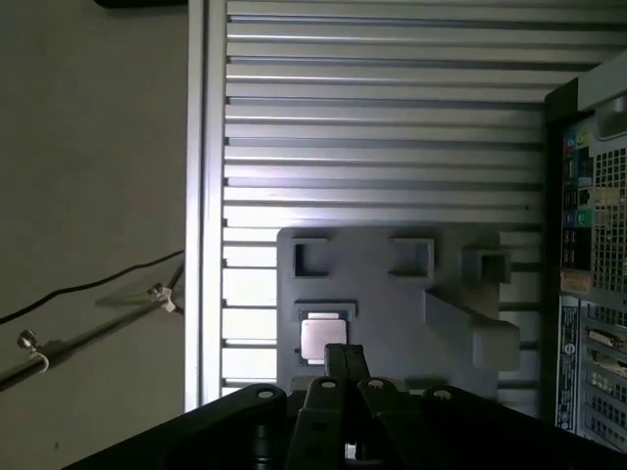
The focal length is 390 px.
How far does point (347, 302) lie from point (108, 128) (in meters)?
1.131

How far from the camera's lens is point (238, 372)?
38.4 centimetres

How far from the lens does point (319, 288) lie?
1.232 feet

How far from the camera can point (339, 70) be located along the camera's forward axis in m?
0.379

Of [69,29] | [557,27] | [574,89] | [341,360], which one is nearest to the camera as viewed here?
[341,360]

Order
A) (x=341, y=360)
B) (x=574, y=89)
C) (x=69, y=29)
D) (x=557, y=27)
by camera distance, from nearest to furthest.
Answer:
(x=341, y=360) < (x=574, y=89) < (x=557, y=27) < (x=69, y=29)

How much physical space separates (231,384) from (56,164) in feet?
3.743

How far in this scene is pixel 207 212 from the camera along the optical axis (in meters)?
0.384

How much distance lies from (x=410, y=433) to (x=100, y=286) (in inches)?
51.91

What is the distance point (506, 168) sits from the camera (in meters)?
0.381

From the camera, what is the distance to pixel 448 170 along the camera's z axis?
0.381 metres

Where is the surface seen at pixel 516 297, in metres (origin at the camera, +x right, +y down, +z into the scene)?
(0.202, 0.058, 0.384)

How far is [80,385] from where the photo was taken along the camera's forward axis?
121.1 cm

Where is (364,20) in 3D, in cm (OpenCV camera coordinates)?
(5.0, -21.6, 37.7)

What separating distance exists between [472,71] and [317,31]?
0.516ft

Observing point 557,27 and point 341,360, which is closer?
point 341,360

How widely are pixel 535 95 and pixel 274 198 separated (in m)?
0.277

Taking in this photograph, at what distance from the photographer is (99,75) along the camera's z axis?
1.187 m

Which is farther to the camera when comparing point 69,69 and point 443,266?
point 69,69

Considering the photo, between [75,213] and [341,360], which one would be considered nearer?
[341,360]

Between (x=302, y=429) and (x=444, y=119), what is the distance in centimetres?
35.8

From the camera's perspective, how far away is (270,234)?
0.381m

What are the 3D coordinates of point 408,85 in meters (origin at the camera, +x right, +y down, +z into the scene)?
(0.092, -0.151, 0.379)
